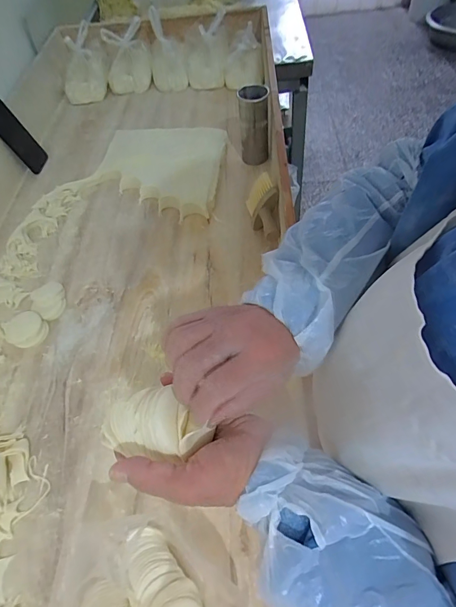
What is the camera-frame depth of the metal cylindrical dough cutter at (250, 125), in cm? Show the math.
Edge pixels: (252, 84), (252, 165)
Actual size across the line of sight ≈ 18.1 cm
Size in the image = 165 - 84 = 81 px
Focal length ≈ 380 px
Depth = focal length * actual size / size in the image = 380 * 18.1 / 81 = 84.9 cm
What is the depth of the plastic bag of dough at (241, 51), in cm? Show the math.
Edge pixels: (249, 21), (252, 85)
Actual size across the line of sight ≈ 18.0 cm
Size in the image = sqrt((252 - 249)^2 + (85 - 21)^2) = 64 px
Depth = focal length * actual size / size in the image = 380 * 18.0 / 64 = 106.9 cm
